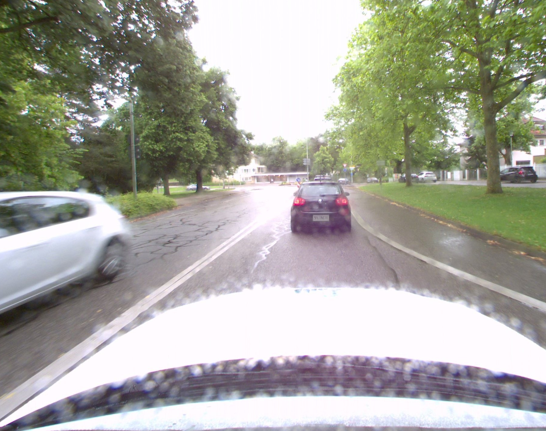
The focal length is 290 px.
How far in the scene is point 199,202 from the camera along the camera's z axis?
25.3 m

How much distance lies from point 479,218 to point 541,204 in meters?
3.27

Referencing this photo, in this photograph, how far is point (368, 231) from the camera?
8.22 m

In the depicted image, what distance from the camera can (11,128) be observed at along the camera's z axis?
30.7 ft

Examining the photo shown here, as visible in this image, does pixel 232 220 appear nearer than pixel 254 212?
Yes

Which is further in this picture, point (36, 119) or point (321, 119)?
point (321, 119)

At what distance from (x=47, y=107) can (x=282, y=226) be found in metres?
15.4

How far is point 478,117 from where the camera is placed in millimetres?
16102

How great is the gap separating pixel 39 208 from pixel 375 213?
36.1 feet

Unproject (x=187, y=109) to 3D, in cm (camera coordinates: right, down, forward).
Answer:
(-309, -387, 1095)

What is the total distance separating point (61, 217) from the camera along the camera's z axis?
4.16 meters

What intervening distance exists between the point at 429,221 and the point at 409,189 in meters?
15.5

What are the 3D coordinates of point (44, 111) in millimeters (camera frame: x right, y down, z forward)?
(-12038, -5562, 16938)

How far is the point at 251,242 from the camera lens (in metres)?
7.41

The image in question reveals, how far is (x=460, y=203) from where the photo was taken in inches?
469

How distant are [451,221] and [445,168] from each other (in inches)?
1820

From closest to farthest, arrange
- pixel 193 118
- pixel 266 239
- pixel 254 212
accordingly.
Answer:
pixel 266 239 < pixel 254 212 < pixel 193 118

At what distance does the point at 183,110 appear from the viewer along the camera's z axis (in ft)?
37.3

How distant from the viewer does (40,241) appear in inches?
158

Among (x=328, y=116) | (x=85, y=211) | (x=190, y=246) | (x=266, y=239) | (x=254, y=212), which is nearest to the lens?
(x=85, y=211)

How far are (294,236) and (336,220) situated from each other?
1.21 m

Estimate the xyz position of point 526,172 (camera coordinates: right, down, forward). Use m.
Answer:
(22.11, -3.50, 22.55)

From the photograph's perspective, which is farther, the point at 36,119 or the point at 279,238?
the point at 36,119
